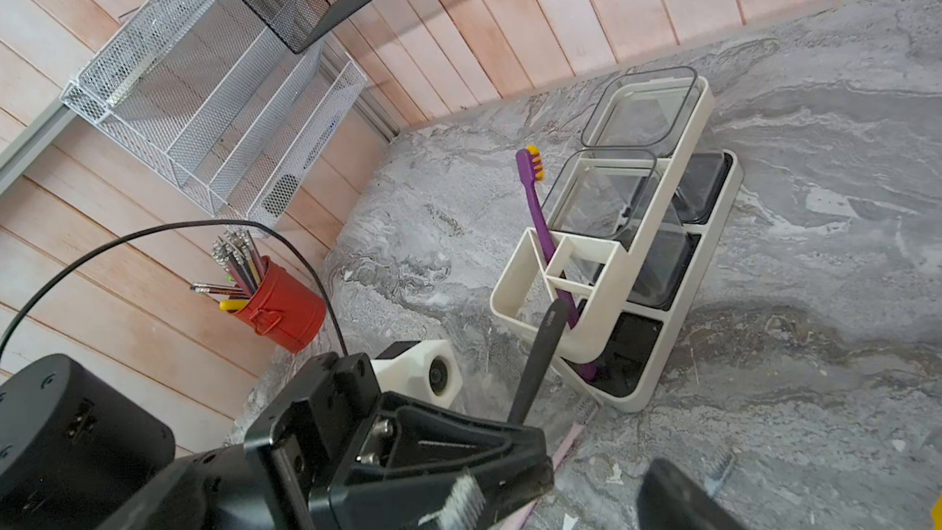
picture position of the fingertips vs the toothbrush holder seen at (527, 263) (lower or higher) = lower
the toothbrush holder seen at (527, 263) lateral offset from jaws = right 81 millimeters
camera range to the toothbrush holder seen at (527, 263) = 374 millimeters
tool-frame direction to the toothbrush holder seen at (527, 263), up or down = down
